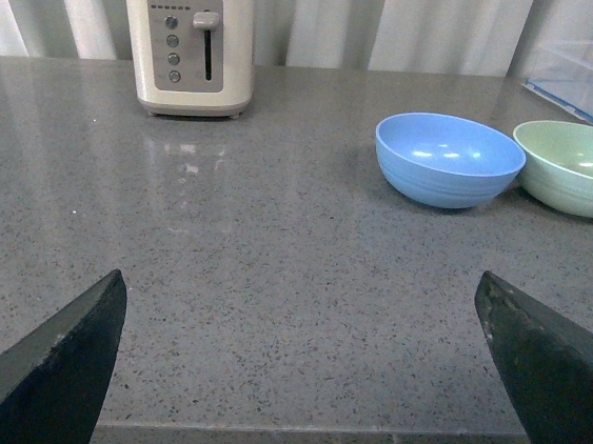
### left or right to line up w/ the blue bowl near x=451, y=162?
right

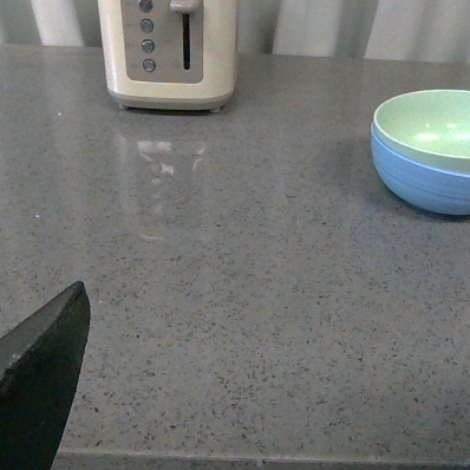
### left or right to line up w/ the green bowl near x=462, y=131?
right

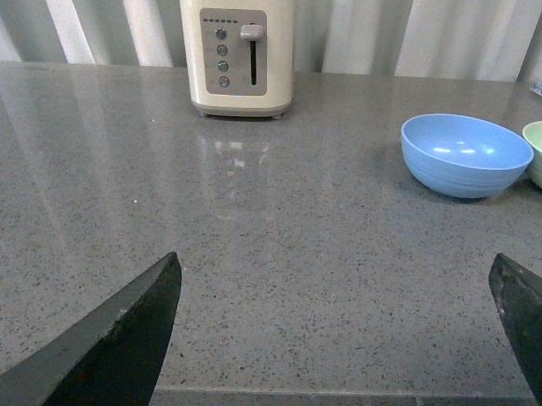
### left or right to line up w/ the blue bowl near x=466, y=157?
right

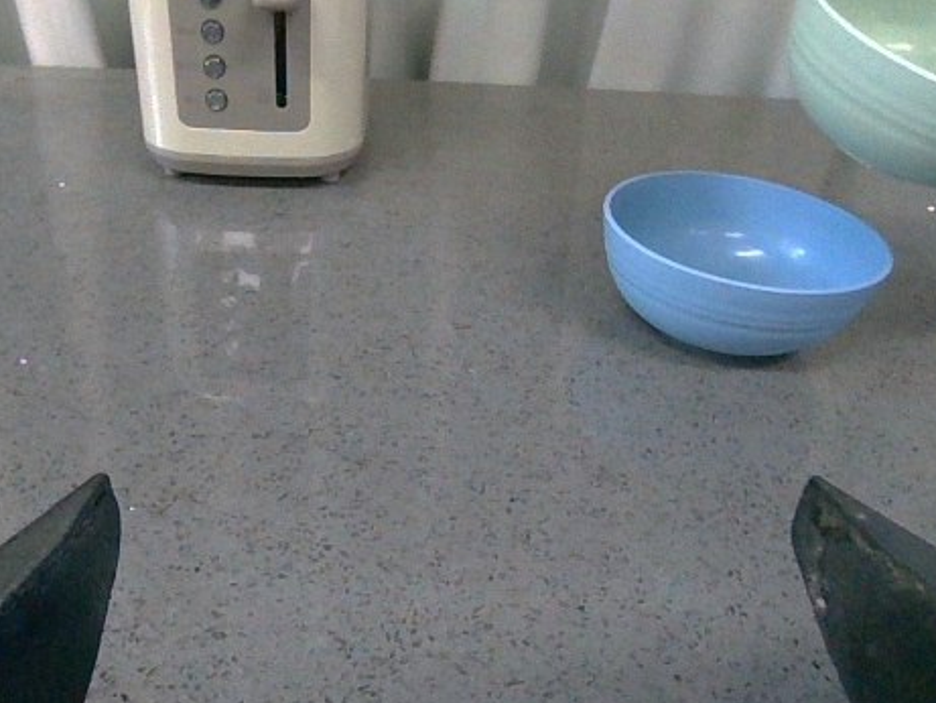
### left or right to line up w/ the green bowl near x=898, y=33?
right

